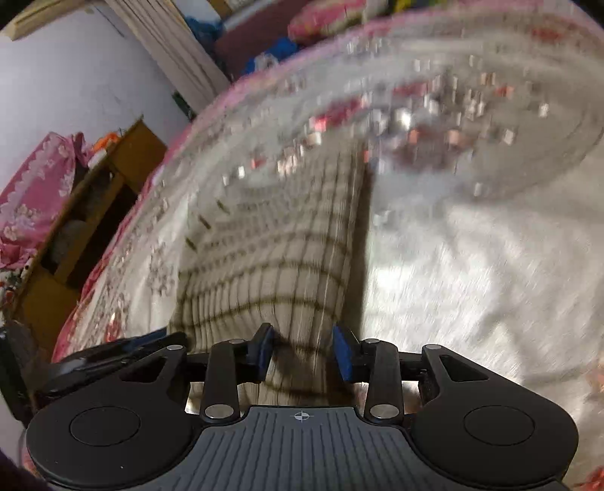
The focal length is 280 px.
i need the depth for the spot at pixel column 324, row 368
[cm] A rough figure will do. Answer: Around 16cm.
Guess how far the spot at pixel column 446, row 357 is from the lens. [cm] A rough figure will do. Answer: Looks like 8cm.
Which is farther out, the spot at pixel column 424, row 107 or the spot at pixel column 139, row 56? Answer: Looks like the spot at pixel column 139, row 56.
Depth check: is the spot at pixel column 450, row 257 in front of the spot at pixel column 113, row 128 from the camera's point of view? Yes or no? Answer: yes
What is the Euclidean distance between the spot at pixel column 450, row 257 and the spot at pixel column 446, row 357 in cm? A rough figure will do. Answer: Approximately 14cm.
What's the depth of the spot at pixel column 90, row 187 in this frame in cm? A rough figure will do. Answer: Depth: 106cm.
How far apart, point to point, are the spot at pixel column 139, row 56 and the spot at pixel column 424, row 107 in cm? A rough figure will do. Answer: About 255cm, straight-line.
